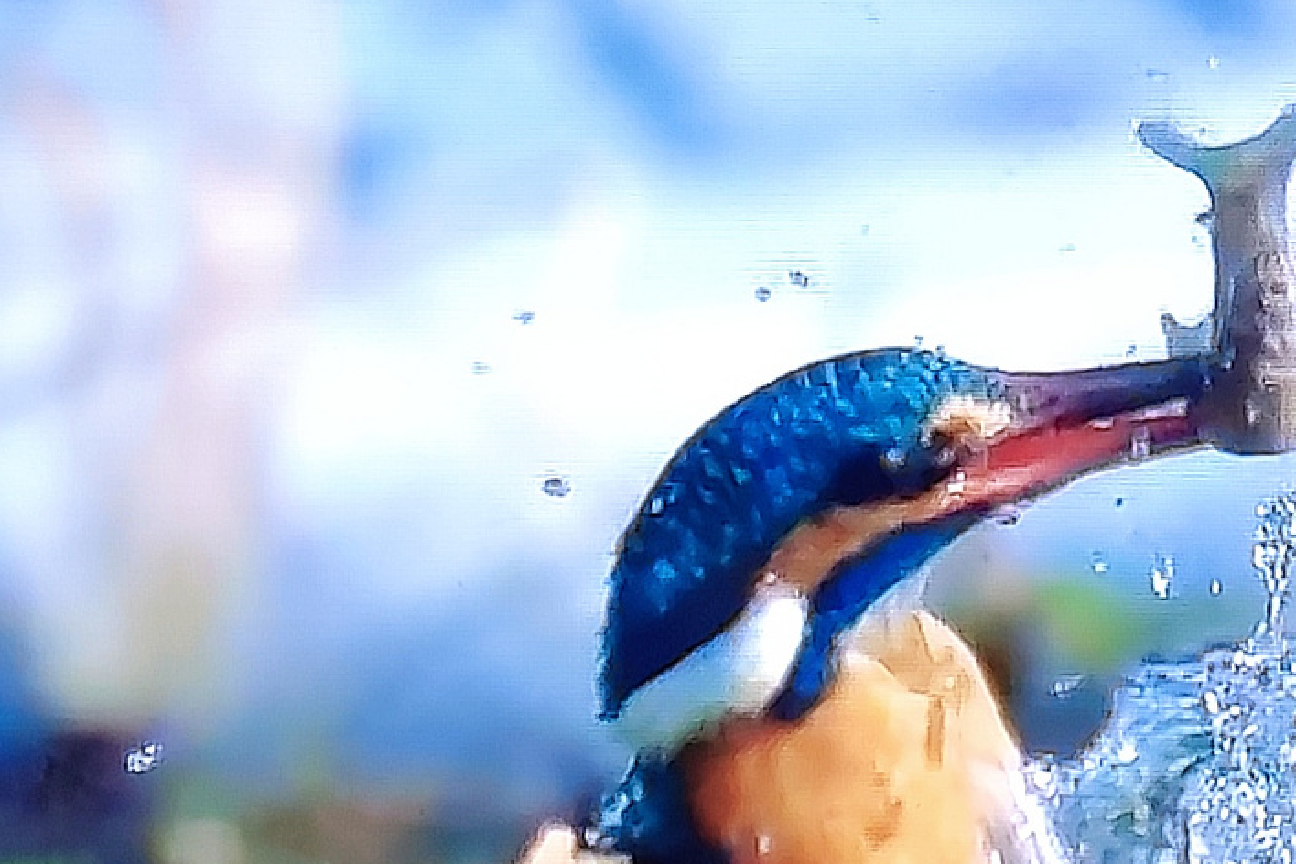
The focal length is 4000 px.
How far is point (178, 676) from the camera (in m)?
0.357
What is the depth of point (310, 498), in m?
0.356
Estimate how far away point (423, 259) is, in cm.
35.6
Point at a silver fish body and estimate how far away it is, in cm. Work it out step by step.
Location: (1263, 291)
Endpoints: (1245, 140), (1280, 453)
Span in the image = √((1280 − 1245)² + (453 − 140)²) = 315 px
Physical span ≈ 2.8 cm
Distance from the camera = focal length × physical span ÷ span in the image = 4000 × 2.8 ÷ 315 = 35.6 cm
